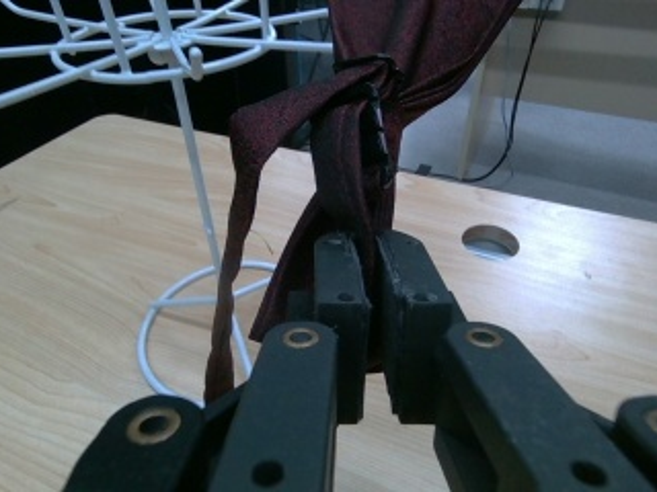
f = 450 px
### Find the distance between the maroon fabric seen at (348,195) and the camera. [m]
Roughly 0.100 meters.

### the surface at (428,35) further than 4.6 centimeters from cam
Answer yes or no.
Yes.

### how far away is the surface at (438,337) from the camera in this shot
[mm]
Roughly 77 millimeters.

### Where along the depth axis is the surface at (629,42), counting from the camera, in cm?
Roughly 118.3 centimeters.

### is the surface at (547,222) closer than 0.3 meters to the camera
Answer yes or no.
No.

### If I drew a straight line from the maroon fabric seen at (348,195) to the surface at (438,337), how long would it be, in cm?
Roughly 3.8 centimeters.

